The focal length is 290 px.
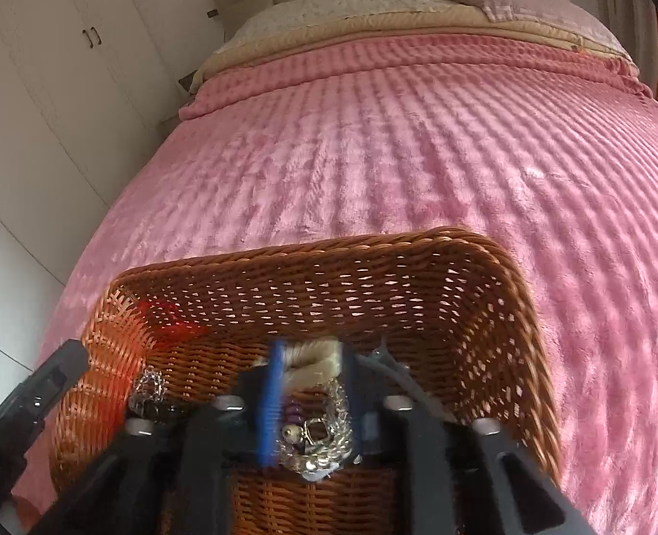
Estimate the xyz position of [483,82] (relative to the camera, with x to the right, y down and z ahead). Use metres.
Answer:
(0.300, -0.354, 0.422)

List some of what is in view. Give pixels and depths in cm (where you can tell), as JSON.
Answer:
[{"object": "pink bedspread", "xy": [409, 134], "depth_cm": 32.7}, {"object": "silver chain", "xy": [329, 425]}, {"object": "cream coil bracelet", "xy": [314, 361]}]

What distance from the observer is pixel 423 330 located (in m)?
0.17

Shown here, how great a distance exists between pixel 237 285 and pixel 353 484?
13.3 cm

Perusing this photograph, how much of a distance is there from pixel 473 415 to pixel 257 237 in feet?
0.74

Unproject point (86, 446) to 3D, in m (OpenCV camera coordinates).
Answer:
(-0.172, 0.128, 0.125)

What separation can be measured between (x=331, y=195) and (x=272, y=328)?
0.493 ft

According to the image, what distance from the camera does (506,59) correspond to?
491 mm

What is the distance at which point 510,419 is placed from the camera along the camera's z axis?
0.309 feet

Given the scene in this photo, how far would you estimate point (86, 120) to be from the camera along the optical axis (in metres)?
0.82

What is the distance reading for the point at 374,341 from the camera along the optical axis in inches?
6.78

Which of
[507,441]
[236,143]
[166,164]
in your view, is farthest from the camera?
[166,164]

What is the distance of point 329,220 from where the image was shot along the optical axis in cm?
25.9

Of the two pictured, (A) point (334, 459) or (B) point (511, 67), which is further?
(B) point (511, 67)

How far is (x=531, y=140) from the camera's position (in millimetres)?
277

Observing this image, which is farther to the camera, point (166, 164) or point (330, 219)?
point (166, 164)

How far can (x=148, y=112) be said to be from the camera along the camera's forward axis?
1.21m

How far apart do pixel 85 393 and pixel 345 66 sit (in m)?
0.74
